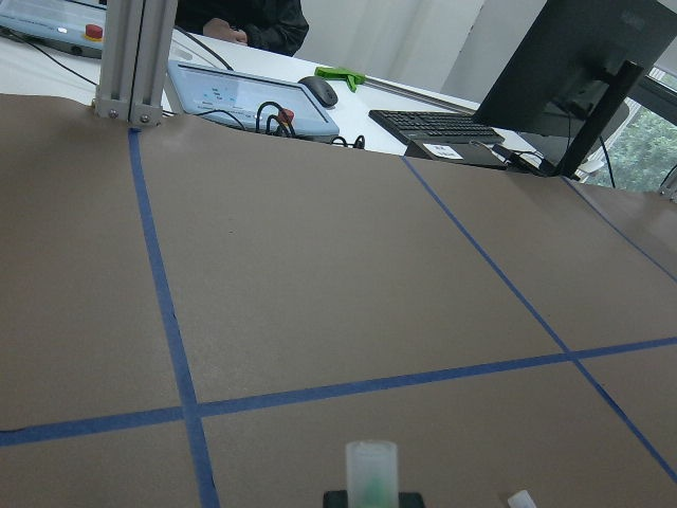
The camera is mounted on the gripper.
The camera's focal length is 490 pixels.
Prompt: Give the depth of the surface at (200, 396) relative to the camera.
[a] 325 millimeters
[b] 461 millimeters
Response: [a] 325 millimeters

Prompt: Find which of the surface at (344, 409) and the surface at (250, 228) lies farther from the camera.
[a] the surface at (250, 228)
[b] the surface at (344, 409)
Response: [a] the surface at (250, 228)

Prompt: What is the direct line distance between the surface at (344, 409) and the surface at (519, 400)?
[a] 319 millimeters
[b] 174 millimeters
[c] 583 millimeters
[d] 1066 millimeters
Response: [b] 174 millimeters

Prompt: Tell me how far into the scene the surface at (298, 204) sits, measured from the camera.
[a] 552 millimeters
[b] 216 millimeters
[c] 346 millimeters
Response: [a] 552 millimeters

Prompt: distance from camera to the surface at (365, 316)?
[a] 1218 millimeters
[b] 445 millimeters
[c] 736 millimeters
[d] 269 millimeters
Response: [b] 445 millimeters

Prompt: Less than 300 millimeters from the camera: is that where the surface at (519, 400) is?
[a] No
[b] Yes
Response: [a] No

